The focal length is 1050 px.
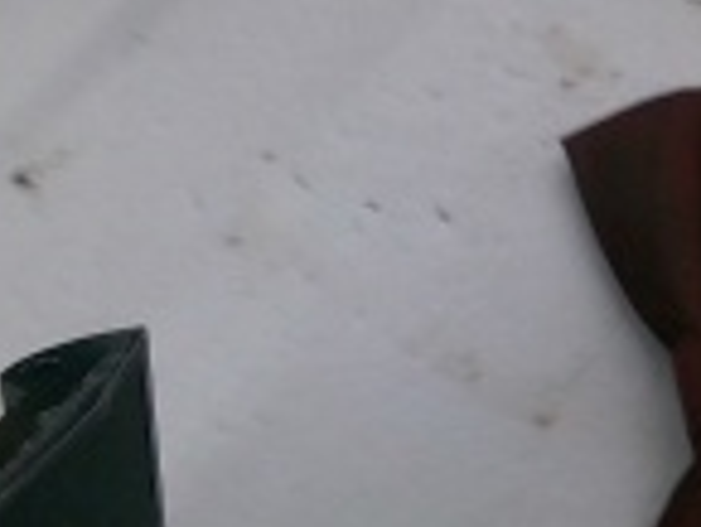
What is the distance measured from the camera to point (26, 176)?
226 mm

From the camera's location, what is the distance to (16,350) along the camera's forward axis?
0.675 ft

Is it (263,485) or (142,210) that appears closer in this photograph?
(263,485)

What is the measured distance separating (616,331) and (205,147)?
0.304 ft

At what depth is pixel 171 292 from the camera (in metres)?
0.206

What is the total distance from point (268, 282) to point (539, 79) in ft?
0.227

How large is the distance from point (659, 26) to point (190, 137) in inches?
3.93

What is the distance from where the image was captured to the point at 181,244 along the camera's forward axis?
0.211m

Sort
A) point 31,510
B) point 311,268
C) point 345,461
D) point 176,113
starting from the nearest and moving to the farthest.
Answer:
1. point 31,510
2. point 345,461
3. point 311,268
4. point 176,113

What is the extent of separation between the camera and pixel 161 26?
24.1 centimetres

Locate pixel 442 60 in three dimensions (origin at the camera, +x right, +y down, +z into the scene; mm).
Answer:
(20, -42, 222)

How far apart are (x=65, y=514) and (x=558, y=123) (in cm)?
15.1

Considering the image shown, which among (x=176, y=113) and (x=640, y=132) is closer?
(x=640, y=132)

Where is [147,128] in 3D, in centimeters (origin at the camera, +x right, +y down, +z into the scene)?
(-4.2, -2.8, 22.7)

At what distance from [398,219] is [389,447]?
0.047 metres

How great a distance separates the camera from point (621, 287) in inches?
7.41

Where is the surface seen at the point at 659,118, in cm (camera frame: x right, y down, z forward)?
(5.7, -2.7, 19.2)

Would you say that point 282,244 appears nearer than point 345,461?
No

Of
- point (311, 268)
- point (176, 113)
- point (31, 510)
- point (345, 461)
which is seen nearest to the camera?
point (31, 510)

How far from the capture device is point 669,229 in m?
0.178

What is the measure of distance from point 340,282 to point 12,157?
0.080 metres

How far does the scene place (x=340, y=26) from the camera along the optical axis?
232 millimetres

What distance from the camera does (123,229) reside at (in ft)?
0.707
